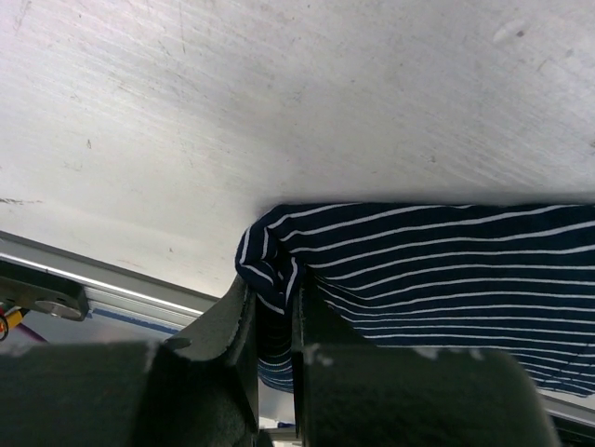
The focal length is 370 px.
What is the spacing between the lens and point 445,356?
1.29 inches

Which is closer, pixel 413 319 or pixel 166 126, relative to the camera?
pixel 166 126

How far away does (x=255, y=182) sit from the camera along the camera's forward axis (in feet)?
0.389

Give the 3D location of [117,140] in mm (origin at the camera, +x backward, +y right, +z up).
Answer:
(-112, -55, 27)

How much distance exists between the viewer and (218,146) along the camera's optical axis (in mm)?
108

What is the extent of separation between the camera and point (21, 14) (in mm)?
82

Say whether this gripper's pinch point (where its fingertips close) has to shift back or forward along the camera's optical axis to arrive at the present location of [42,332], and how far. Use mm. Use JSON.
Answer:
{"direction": "forward", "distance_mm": 218}

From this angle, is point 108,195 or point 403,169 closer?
point 403,169

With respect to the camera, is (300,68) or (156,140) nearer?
(300,68)

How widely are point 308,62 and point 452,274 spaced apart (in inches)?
3.48

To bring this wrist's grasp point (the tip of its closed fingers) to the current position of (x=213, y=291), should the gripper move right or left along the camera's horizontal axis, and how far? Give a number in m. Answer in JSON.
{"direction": "left", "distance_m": 0.041}

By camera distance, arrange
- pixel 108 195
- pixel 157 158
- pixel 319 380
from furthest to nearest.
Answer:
pixel 108 195, pixel 157 158, pixel 319 380

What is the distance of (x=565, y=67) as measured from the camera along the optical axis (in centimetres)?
7.3

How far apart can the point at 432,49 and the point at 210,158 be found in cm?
6.8

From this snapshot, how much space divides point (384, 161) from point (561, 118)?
41 mm

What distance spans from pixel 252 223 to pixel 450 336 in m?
0.101

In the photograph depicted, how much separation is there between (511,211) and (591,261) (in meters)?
0.032

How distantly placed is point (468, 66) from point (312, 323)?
65 mm

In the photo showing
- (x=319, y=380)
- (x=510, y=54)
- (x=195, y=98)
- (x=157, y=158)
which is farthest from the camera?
(x=157, y=158)

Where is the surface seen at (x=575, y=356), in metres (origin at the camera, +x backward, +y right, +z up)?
(-0.156, 0.121, -0.055)

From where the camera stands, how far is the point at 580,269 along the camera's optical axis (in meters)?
0.115

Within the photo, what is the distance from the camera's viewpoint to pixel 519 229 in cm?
11.0

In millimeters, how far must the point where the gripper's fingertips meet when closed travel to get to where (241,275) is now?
31

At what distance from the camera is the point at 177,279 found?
0.199m

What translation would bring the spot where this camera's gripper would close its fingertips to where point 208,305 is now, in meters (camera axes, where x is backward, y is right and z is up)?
(-0.099, -0.054, -0.036)

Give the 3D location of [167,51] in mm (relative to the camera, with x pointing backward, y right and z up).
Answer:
(-84, -30, 41)

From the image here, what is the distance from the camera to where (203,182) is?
124 mm
